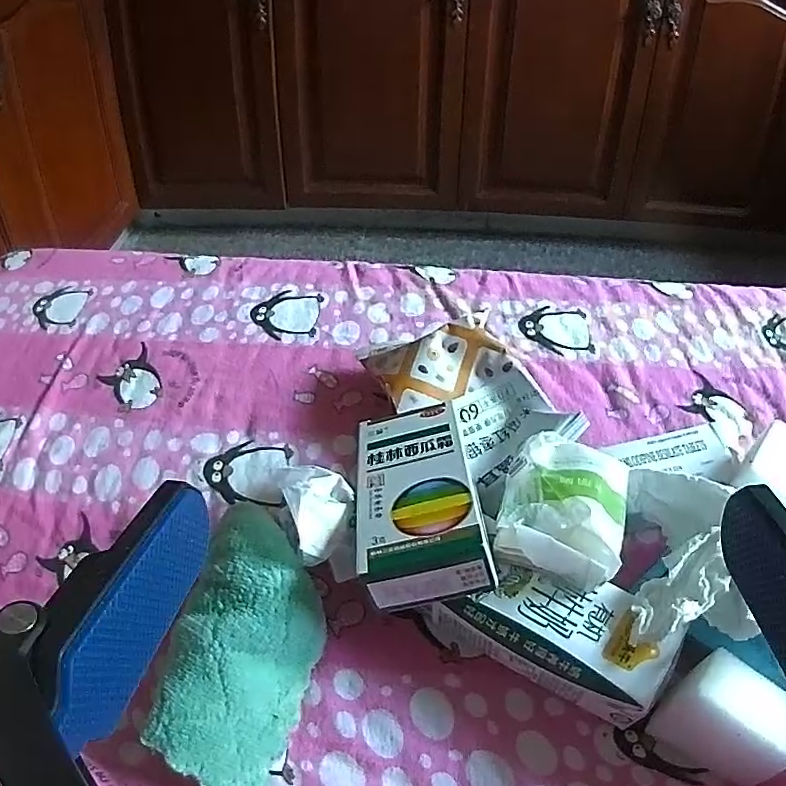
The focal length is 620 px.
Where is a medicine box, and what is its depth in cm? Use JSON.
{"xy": [419, 506], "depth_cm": 24.4}
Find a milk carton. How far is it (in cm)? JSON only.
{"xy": [553, 629], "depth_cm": 22.9}
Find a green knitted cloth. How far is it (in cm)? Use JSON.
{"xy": [238, 659], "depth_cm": 20.5}
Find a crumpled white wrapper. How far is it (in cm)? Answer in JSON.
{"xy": [564, 509], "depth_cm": 25.2}
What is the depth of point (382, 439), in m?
0.29
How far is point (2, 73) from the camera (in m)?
0.76
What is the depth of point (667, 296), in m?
0.47
